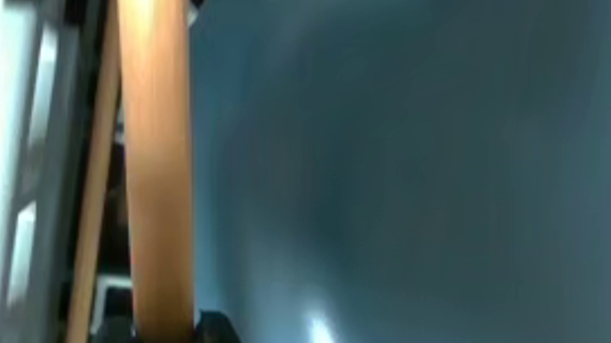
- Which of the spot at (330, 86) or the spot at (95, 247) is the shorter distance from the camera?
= spot at (330, 86)
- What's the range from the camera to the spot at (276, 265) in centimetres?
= 14.6
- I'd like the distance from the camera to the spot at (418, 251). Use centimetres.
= 15.0
